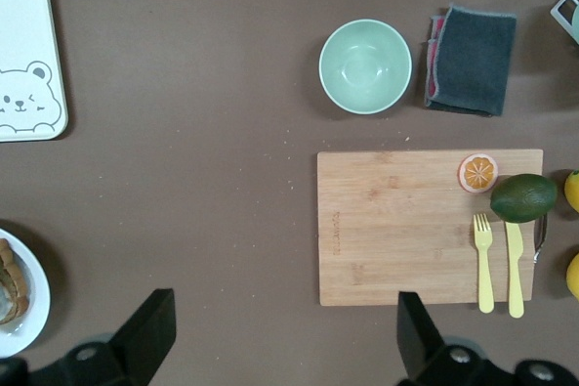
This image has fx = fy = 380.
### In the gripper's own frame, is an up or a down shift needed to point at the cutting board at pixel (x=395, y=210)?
down

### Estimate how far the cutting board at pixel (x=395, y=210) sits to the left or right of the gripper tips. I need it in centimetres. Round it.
13 centimetres to the right

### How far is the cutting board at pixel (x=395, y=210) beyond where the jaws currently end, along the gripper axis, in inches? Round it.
15 inches

